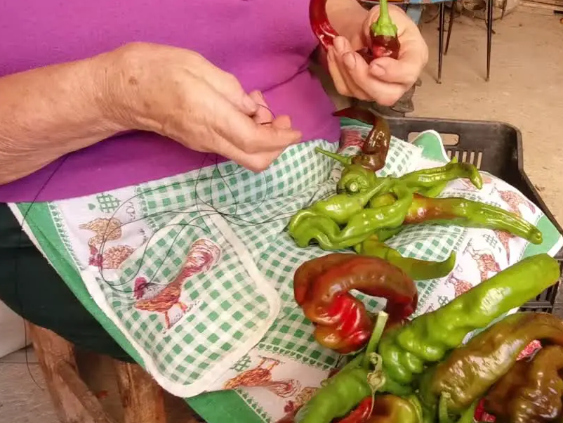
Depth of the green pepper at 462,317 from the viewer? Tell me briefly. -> Approximately 0.668 meters.
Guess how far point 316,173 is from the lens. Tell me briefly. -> Around 1.018 meters.
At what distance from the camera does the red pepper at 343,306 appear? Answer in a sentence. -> I'd say 0.712 meters.
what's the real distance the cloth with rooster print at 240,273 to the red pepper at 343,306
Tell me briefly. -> Looks like 0.156 meters.
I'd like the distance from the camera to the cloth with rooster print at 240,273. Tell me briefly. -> Roughly 0.832 meters.
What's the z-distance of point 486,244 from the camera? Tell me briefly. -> Estimated at 0.956 meters.
